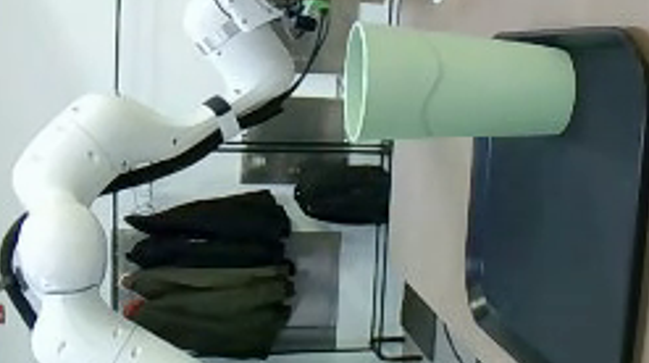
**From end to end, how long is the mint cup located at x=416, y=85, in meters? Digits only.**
0.169

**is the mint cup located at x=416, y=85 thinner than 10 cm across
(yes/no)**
Yes

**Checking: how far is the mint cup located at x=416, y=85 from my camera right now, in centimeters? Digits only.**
63.4

